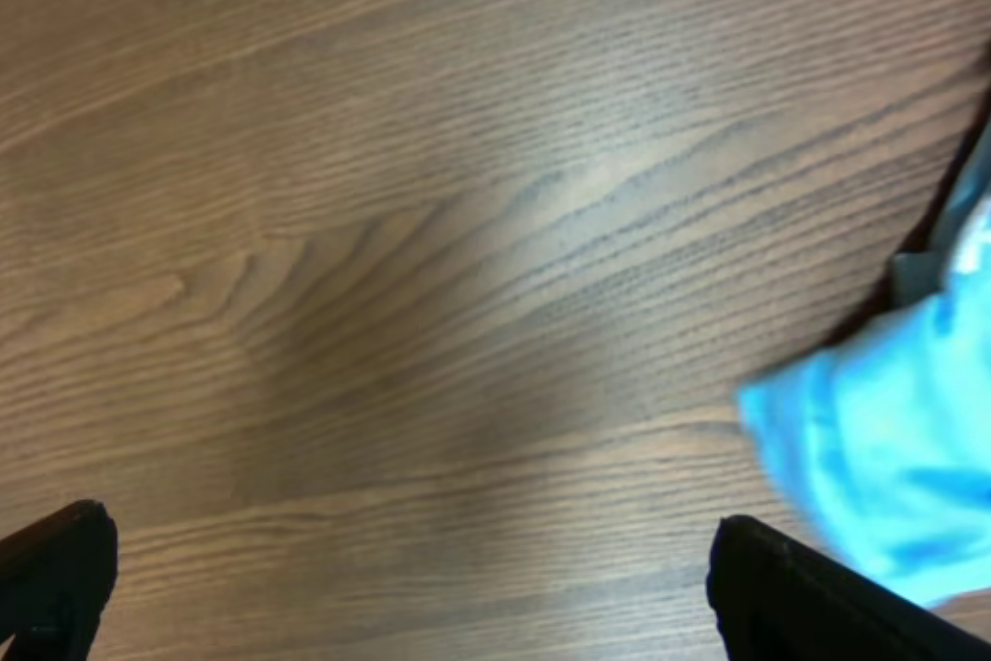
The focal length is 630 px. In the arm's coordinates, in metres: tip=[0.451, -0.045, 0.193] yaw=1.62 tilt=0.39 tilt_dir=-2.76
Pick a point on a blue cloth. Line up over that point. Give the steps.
Blue cloth: at (886, 421)
Going straight down, the gripper lands at: (470, 353)
Gap right in the image ≈ 0.178 m
Gap up in the image ≈ -0.024 m
Image right, in the arm's axes = (cos(yaw), sin(yaw)) = (cos(1.62), sin(1.62)) = (-0.049, 0.999)
Image up, in the arm's axes = (-sin(yaw), cos(yaw)) = (-0.999, -0.049)
Move = gap right × image right + gap up × image up = 0.178 × (-0.049, 0.999) + (-0.024) × (-0.999, -0.049) = (0.015, 0.179) m
Target = tip + move = (0.451, -0.045) + (0.015, 0.179) = (0.466, 0.134) m
Length of the move = √(0.015² + 0.179²) = 0.180 m
Already lined up (within 0.02 m)? 0.180 ≥ 0.02, so no
